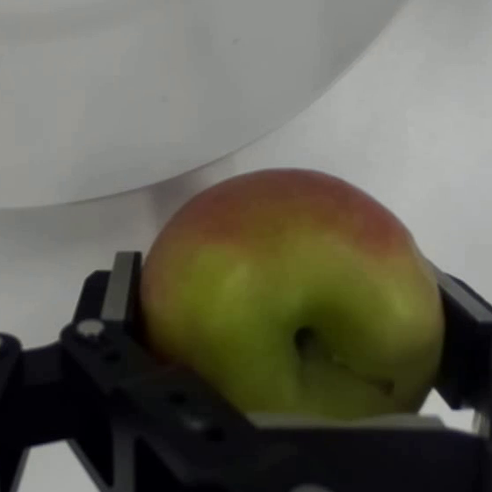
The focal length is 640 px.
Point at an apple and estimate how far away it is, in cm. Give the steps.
Position in the image: (290, 295)
Edges: (142, 282), (440, 303)
Span in the image = √((440 - 142)² + (303 - 282)²) = 299 px
Real span ≈ 6.0 cm
Depth = focal length · real span / span in the image = 640 · 6.0 / 299 = 12.8 cm
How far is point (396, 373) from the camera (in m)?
0.123
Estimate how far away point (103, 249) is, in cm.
19.5
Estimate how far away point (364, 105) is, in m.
0.205
